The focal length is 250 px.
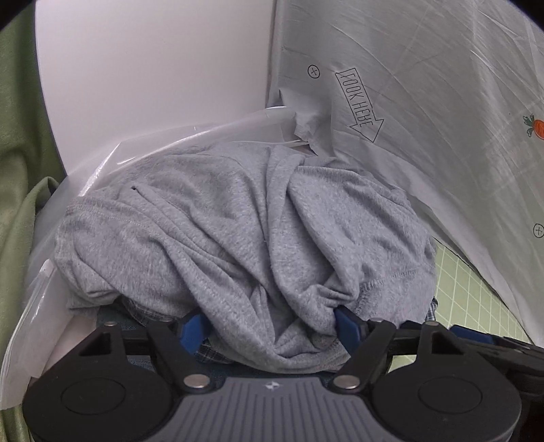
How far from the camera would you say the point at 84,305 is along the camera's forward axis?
14.4 centimetres

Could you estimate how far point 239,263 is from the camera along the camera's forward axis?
0.473ft

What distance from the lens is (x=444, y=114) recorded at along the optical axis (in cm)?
28.6

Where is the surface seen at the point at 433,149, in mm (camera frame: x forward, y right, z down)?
(340, 271, -162)

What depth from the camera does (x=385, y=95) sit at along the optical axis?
1.104 feet

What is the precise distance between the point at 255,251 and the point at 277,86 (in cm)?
41.7

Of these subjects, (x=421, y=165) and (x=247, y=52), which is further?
(x=421, y=165)

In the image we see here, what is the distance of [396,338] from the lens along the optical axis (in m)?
0.08

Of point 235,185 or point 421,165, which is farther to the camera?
point 421,165

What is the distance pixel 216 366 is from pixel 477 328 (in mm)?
407

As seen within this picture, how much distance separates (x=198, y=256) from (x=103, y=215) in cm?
8.0

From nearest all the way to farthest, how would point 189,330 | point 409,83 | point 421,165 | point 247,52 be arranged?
point 189,330 → point 409,83 → point 247,52 → point 421,165

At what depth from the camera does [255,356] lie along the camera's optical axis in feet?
0.40

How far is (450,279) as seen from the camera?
1.135ft

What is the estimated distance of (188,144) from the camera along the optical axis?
0.28 meters

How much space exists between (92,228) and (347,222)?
0.18m

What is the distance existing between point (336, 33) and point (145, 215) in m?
0.41

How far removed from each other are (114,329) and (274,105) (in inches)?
19.09

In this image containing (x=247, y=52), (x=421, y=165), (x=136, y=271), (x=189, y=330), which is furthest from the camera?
(x=421, y=165)

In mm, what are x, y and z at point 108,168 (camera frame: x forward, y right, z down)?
(230, -182, -86)

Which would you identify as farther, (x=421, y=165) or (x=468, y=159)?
(x=421, y=165)

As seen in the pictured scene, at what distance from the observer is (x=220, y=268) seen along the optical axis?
0.14 meters

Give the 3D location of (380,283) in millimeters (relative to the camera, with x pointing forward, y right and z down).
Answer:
(173, 80, 27)
